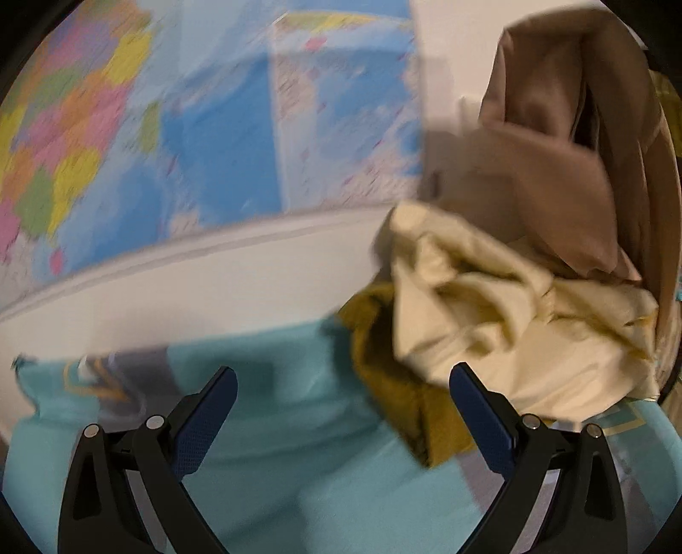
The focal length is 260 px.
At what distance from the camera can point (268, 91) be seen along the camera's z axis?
159 millimetres

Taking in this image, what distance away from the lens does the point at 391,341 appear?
210mm

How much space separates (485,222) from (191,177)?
30.6 cm

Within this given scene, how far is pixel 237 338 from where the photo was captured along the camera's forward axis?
0.259 metres

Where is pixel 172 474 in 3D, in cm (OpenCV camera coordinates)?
(-4.3, 4.6, 4.4)

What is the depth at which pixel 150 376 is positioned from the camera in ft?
0.773

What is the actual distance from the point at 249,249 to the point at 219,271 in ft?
0.119

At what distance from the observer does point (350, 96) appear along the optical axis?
0.576ft

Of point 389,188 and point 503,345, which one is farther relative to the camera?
point 389,188

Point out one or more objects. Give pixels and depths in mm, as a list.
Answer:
- teal garment (298, 426): 216 mm
- cream garment (490, 315): 155 mm

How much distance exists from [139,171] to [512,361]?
1.108 feet

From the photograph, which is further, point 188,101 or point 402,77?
point 402,77

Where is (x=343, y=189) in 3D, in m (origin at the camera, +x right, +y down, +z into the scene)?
(0.002, -0.091, 0.219)

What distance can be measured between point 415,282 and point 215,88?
0.230 meters

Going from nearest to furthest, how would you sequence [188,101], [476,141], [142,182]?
[188,101] → [142,182] → [476,141]

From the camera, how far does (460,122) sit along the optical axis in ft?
0.664

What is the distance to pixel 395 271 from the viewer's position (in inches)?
8.47

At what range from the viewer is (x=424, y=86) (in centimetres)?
17.9
